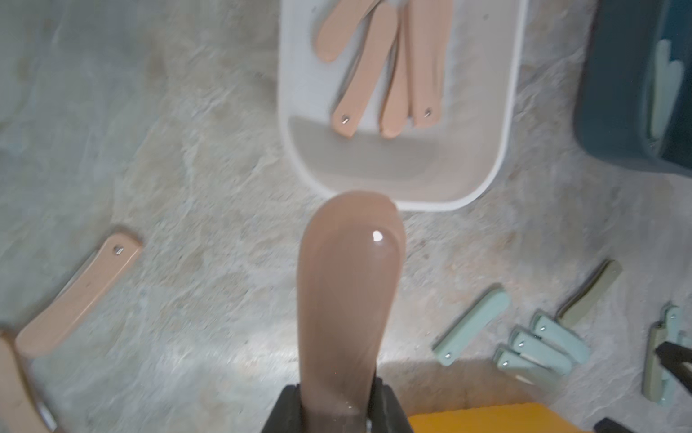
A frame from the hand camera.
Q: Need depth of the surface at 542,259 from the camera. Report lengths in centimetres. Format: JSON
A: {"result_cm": 32.9}
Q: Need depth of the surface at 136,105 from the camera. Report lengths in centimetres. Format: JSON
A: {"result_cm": 20.4}
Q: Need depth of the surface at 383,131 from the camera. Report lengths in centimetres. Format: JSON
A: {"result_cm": 24.8}
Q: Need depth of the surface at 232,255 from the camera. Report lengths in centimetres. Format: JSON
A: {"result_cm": 23.5}
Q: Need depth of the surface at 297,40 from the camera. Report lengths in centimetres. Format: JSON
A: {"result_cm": 22.6}
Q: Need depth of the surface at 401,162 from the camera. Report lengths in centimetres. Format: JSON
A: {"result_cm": 26.0}
